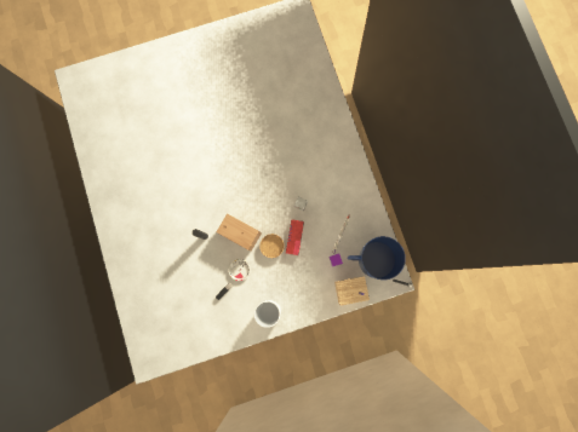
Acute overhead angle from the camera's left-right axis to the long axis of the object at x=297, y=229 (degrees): 80
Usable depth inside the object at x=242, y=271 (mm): 8
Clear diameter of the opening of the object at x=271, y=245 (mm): 58
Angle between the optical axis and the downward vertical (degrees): 9
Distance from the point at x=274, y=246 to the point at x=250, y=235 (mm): 78
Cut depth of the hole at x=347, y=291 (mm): 9
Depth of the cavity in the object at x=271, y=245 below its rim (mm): 15
